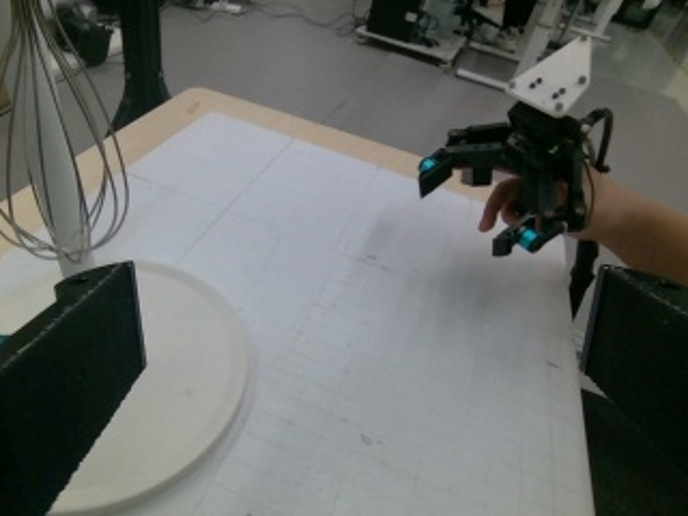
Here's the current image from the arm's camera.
(1) Calculate the distance from the spot at [674, 388] to the spot at [446, 226]. (in cm)
Solution: 49.4 centimeters
(2) Could you check which is nearer to the camera, the spot at [674, 388] or the spot at [289, 95]?
Solution: the spot at [674, 388]
(3) For this image, determine the depth of the spot at [671, 50]. (in cm)
Solution: 462.1 centimeters
(4) Check whether the spot at [538, 308] lies at a greater depth than the spot at [97, 489]. (yes/no)
Solution: yes
